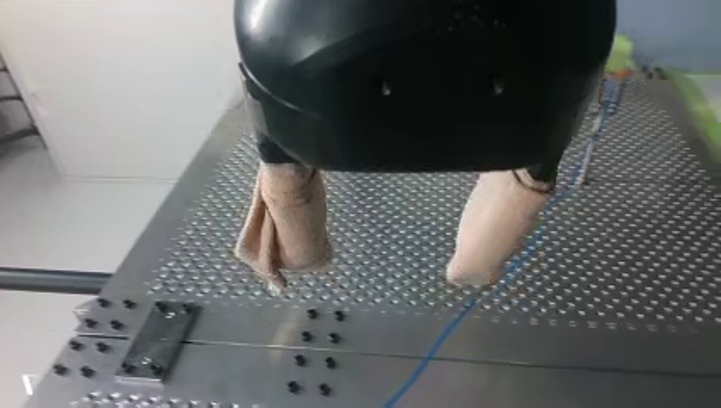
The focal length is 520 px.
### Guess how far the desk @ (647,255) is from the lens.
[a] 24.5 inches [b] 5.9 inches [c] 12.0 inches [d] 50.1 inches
[a]

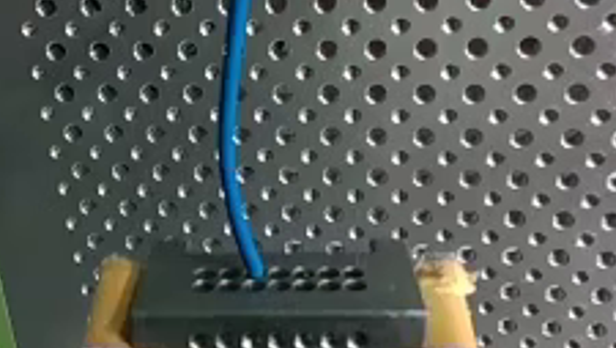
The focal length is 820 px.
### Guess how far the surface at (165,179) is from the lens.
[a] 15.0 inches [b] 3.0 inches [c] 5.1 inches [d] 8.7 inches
[a]

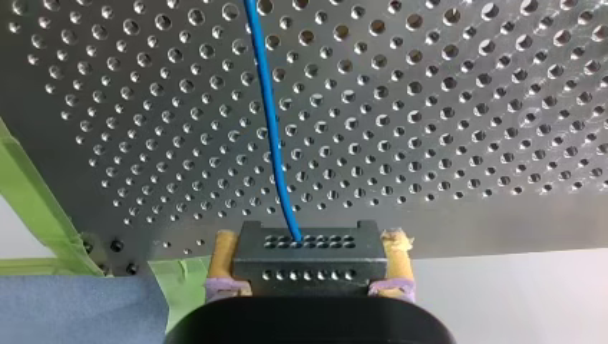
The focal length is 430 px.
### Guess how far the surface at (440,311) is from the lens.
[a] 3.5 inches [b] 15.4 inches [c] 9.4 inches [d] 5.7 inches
[b]

